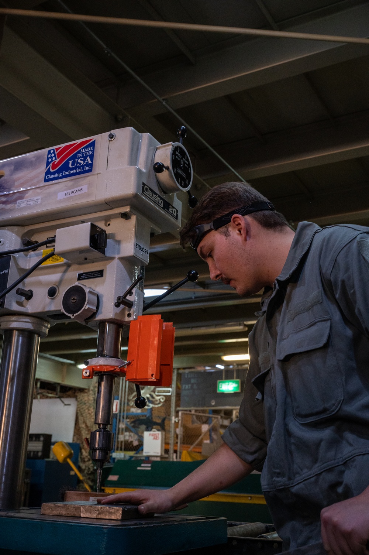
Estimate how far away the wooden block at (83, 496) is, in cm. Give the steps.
Opposite edges: (64, 495), (108, 495)
Physical span across the view ≈ 11.7 cm
Span in the image = 108 − 64 = 44 px
Focal length ≈ 490 px
Depth = focal length × physical span ÷ span in the image = 490 × 11.7 ÷ 44 = 130.3 cm
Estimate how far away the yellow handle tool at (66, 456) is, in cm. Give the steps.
Opposite edges: (60, 441), (90, 492)
Physical span across the view ≈ 31.5 cm
Span in the image = √((90 − 60)² + (492 − 441)²) = 59 px
Depth = focal length × physical span ÷ span in the image = 490 × 31.5 ÷ 59 = 261.6 cm
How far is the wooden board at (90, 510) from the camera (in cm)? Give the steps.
Opposite edges: (41, 505), (153, 514)
Physical span across the view ≈ 24.7 cm
Span in the image = √((153 − 41)² + (514 − 505)²) = 112 px
Depth = focal length × physical span ÷ span in the image = 490 × 24.7 ÷ 112 = 108.1 cm
